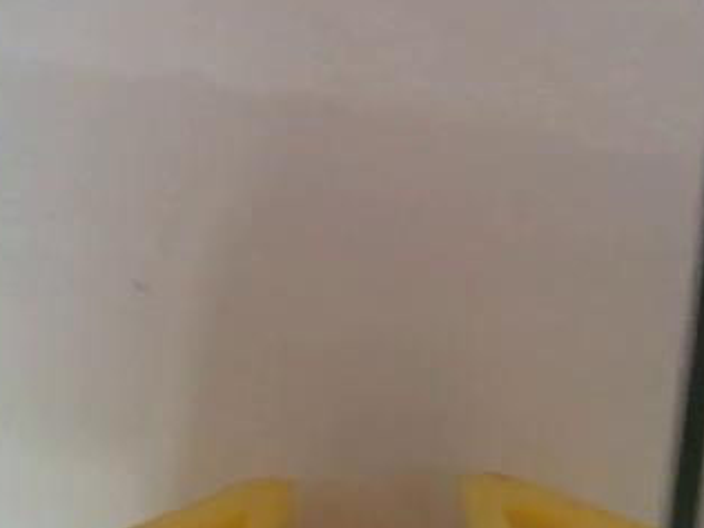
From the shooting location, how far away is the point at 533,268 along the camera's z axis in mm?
98

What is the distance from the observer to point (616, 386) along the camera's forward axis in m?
0.098

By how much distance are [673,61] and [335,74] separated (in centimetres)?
3.8

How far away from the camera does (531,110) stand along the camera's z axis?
0.097 meters

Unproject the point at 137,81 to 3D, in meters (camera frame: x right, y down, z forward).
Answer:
(-0.024, -0.021, 0.098)

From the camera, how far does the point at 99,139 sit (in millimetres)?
98

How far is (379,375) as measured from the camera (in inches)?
3.90

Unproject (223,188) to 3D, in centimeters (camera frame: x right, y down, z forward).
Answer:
(-1.4, -0.9, 9.8)

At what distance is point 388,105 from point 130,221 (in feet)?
0.104

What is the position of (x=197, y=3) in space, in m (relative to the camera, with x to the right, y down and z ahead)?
(-0.017, -0.029, 0.097)

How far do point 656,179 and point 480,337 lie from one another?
0.086 feet

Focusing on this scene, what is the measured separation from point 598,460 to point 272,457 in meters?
0.036

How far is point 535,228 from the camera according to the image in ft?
0.319

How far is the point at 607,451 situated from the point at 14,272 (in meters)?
0.069

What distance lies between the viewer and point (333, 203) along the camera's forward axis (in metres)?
0.098

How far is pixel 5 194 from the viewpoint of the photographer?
3.91 inches

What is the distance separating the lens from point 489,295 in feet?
0.322
